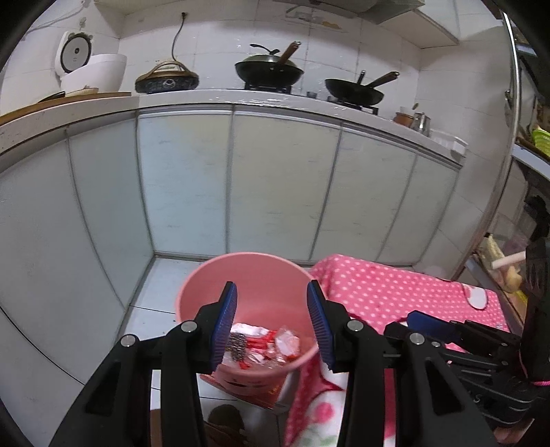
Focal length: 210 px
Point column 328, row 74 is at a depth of 98.5 cm.
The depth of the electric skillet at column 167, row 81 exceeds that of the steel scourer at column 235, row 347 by 17.1 cm.
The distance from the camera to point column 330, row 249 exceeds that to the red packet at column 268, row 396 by 65.3 cm.
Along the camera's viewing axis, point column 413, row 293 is 33.3 cm out.
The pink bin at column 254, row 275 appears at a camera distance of 39.2 cm.
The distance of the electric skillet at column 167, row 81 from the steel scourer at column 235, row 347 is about 86.1 cm.
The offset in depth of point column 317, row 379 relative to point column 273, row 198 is -60.7 cm.
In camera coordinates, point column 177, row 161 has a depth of 70.7 cm.
